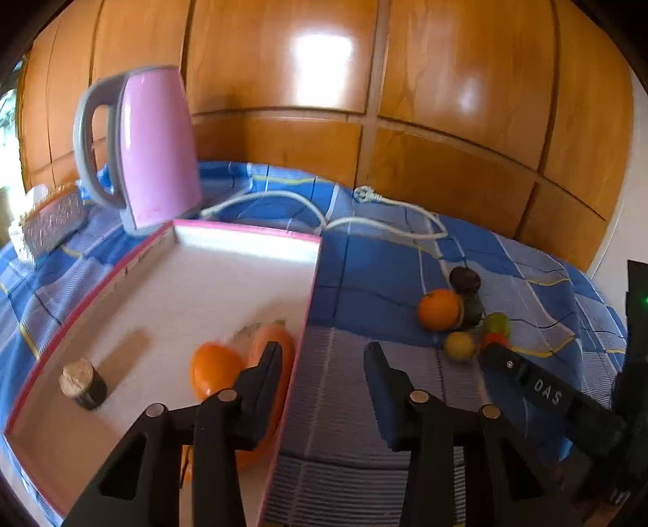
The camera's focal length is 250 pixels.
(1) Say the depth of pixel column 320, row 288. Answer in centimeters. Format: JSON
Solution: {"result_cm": 23.5}
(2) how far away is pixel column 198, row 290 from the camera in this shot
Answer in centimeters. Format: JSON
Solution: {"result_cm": 21.0}
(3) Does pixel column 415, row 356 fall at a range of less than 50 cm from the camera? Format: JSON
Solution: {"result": true}
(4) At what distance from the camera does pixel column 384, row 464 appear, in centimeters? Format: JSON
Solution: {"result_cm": 11.4}
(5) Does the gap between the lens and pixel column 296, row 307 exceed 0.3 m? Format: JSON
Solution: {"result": false}
